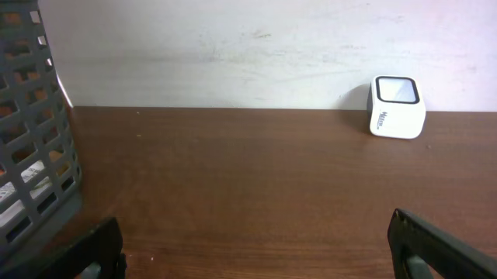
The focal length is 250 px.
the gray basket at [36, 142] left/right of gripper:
Left.
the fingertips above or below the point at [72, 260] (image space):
Above.
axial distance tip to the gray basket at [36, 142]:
157 millimeters.
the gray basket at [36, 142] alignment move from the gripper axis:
217 millimeters left / 43 millimeters down.
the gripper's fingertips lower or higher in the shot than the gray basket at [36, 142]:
Lower.
